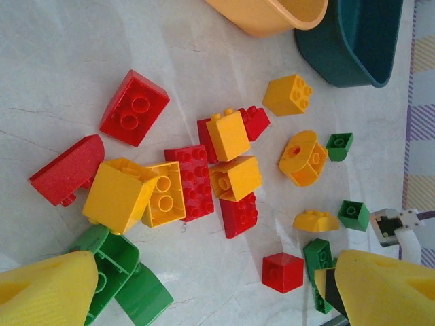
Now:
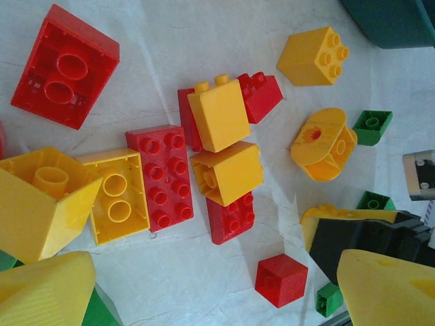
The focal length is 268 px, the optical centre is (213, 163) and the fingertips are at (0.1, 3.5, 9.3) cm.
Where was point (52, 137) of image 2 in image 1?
[120, 152]
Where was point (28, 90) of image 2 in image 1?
[110, 121]
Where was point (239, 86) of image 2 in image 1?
[240, 115]
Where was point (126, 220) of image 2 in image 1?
[170, 210]
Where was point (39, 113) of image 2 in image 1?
[114, 136]
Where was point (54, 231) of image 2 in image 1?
[136, 206]
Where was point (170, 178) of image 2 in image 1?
[198, 180]
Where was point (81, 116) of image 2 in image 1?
[140, 137]
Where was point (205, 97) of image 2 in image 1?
[219, 122]
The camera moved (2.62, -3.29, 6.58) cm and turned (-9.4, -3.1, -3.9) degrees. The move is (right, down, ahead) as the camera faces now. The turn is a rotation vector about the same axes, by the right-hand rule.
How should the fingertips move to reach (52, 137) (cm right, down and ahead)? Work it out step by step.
Match in image 1: (120, 152)
Lens distortion: small
Corrected for the turn = (120, 152) rotated by (9.4, 3.1, 3.9) degrees = (137, 102)
Disparity in x = 137 − 52 = 85 px
Pixels from centre = 137 − 213 = -76 px
Depth = (focal length × move right − pixels from centre × move ahead) / disparity = (268 × 2.62 − (-76) × 6.58) / 85 = (702.16 − (-500.08)) / 85 = 1202.24 / 85 = 14.1 cm
Right of the camera = (x − centre x) × depth / focal length = (52 − 213) × 14.1 / 268 = -8.5 cm
Down from the camera = (y − centre y) × depth / focal length = (137 − 163) × 14.1 / 268 = -1.4 cm
From the fingertips = (right, down, depth) − fingertips = (-8.5, -1.4, 14.1) − (0.1, 3.5, 9.3) = (-8.6, -4.9, 4.8) cm
Would closing now pinch that exact spot? no
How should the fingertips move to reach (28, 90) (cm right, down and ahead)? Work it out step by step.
Match in image 1: (110, 121)
Lens distortion: small
Corrected for the turn = (110, 121) rotated by (9.4, 3.1, 3.9) degrees = (127, 69)
Disparity in x = 127 − 28 = 99 px
Pixels from centre = 127 − 213 = -86 px
Depth = (focal length × move right − pixels from centre × move ahead) / disparity = (268 × 2.62 − (-86) × 6.58) / 99 = (702.16 − (-565.88)) / 99 = 1268.04 / 99 = 12.8 cm
Right of the camera ≈ -9.0 cm
Down from the camera ≈ -3.6 cm
From the fingertips = (right, down, depth) − fingertips = (-9.0, -3.6, 12.8) − (0.1, 3.5, 9.3) = (-9.1, -7.1, 3.5) cm
Would closing now pinch that exact spot? no
